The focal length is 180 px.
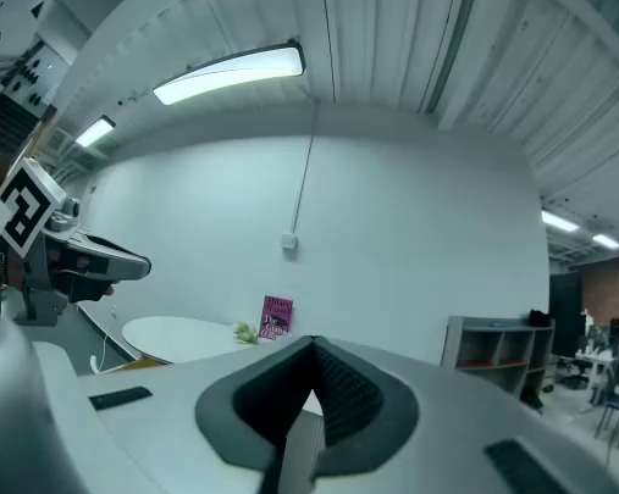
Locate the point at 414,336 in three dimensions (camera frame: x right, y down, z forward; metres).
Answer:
(0.581, 0.494, 0.879)

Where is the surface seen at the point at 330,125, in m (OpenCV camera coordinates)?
(0.156, -0.940, 1.267)

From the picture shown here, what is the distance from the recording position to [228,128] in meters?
1.457

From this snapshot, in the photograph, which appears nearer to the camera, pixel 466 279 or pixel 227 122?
pixel 466 279

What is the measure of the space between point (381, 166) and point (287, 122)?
33.28 inches

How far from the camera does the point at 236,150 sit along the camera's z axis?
137.0 centimetres

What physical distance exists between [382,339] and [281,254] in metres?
0.763

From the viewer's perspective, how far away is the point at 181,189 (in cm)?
139.3

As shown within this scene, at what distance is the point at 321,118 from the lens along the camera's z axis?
129.4 centimetres

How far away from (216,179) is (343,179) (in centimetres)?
97.9

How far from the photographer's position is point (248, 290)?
3.588 ft

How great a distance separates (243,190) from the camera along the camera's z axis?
4.134ft

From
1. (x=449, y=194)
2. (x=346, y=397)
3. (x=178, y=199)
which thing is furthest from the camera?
(x=178, y=199)

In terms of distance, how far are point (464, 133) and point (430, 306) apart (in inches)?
54.53

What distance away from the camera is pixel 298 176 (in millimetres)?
1206

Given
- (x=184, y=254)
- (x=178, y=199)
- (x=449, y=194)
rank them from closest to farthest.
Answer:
(x=449, y=194) < (x=184, y=254) < (x=178, y=199)

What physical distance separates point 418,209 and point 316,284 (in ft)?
2.525

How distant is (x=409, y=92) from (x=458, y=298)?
1.494 meters

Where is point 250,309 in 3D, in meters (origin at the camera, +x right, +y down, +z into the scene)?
(-0.358, 0.379, 1.066)

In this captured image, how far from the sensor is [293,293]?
1.046 meters

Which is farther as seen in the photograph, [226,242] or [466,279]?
[226,242]

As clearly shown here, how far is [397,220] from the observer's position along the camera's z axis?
3.385ft

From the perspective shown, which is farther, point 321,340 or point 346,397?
point 321,340
